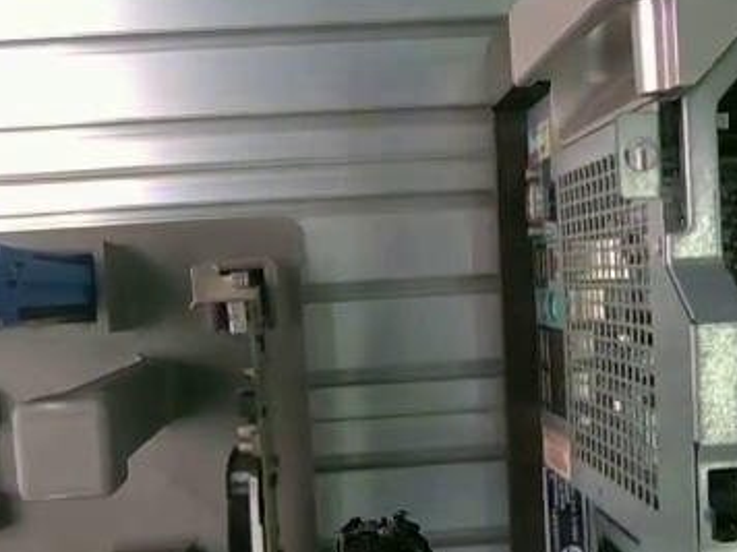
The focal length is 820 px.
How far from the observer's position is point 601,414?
0.953ft

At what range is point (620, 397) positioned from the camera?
271mm

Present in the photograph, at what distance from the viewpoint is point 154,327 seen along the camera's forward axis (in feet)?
1.207

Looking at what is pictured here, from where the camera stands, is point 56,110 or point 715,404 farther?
point 56,110

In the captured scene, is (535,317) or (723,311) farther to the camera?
(535,317)

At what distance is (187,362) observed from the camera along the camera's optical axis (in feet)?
1.210

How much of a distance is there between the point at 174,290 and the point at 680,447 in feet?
0.752

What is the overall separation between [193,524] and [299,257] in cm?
13.2

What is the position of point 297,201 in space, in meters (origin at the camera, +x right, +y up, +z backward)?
(-0.033, 0.034, -0.378)

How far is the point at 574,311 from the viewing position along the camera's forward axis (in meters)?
0.315

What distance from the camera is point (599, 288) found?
287 millimetres

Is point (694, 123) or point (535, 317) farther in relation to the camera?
point (535, 317)

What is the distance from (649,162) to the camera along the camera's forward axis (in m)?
0.231

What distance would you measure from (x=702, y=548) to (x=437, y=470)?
0.174 meters

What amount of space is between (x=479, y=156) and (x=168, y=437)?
19.3 cm

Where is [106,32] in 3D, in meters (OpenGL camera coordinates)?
(-0.120, 0.112, -0.374)

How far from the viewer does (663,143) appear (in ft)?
0.764

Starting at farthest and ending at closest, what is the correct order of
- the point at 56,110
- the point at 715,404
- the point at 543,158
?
the point at 56,110
the point at 543,158
the point at 715,404

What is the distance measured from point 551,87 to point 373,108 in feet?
0.282

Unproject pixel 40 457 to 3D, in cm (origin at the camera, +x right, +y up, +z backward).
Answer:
(-9.4, -5.2, -22.7)

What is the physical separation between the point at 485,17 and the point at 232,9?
0.381 ft

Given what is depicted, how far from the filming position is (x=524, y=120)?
367mm

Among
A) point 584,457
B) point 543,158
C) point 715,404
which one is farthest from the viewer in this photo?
point 543,158
